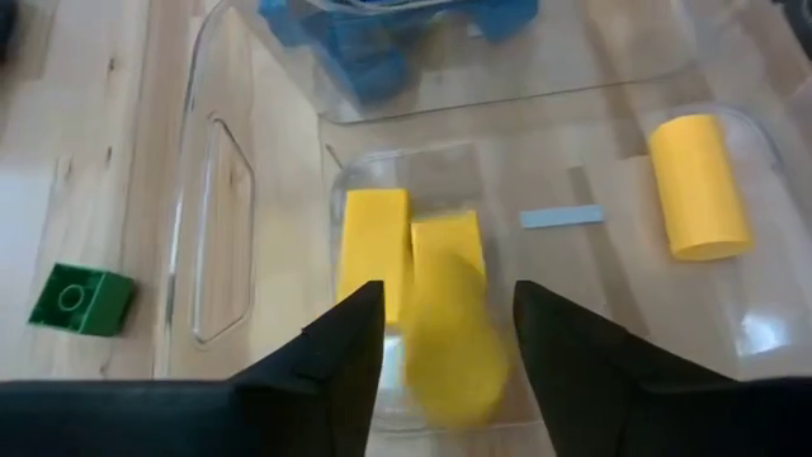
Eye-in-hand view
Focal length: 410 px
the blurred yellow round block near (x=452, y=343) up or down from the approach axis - down
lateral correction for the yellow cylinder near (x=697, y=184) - right
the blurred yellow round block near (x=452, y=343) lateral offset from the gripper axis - 0.7 centimetres to the right
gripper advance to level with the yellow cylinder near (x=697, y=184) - 8.5 centimetres
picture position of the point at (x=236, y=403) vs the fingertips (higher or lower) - lower
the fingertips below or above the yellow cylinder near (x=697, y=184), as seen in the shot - below
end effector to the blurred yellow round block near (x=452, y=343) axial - 4.3 centimetres
